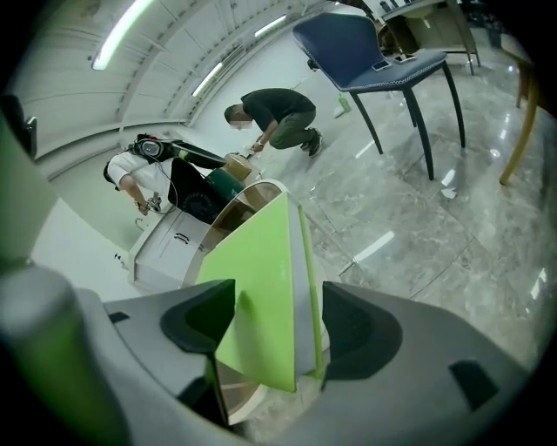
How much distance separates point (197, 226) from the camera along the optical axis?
43.53 inches

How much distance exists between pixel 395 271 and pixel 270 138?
1.121 m

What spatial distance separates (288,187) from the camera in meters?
1.175

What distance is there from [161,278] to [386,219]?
1.311 m

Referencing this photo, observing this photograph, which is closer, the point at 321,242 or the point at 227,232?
the point at 227,232

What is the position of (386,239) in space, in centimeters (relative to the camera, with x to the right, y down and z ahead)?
(40.3, 7.4, 40.6)

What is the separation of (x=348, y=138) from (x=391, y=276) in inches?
40.09

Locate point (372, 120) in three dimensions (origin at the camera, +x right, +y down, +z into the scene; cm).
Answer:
(74.2, -78.4, 75.2)

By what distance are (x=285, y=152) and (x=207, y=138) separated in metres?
3.842

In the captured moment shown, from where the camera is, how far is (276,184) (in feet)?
0.820

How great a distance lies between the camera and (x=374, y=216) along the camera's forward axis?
48.4 centimetres

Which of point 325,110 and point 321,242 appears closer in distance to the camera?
point 321,242

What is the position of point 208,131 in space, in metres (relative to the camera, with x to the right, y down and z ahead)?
(-2.454, -3.111, 3.748)

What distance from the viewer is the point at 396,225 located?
0.399 meters

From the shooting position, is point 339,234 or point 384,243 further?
point 339,234

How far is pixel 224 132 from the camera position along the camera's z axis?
3.912 meters

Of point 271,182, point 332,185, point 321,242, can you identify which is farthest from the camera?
point 332,185

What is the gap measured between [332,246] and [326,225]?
0.423 ft

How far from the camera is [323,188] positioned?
82.0 cm

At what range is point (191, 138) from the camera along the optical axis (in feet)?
10.196

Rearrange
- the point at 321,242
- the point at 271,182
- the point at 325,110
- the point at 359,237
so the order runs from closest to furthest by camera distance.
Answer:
the point at 271,182
the point at 359,237
the point at 321,242
the point at 325,110

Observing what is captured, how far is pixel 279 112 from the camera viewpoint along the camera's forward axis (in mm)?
856

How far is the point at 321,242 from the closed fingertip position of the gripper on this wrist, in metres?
0.575

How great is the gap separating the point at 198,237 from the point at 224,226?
0.721 m

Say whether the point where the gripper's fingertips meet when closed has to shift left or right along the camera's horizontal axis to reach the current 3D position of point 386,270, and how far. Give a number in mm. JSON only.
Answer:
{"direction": "right", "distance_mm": 376}

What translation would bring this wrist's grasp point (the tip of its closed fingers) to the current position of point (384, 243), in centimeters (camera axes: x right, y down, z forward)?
(39.8, 3.4, 30.0)

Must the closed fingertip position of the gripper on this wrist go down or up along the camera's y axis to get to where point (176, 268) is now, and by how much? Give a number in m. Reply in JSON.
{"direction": "down", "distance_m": 0.284}
